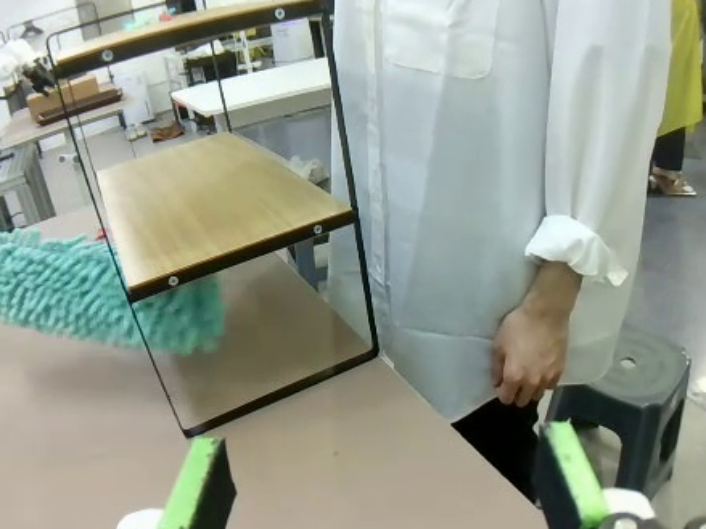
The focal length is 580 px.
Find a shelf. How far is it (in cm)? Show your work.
Pixel: (206, 200)
Endpoints: (113, 237), (294, 174)
Size in the image = √((294 − 113)² + (237 − 174)²) = 192 px
Actual size ≈ 20.1 cm
Distance = focal length × actual size / size in the image = 580 × 20.1 / 192 = 60.7 cm
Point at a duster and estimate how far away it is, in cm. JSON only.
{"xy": [71, 288], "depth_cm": 52.7}
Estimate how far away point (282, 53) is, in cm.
544.6
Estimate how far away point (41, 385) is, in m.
0.600
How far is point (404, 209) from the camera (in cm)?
60.8
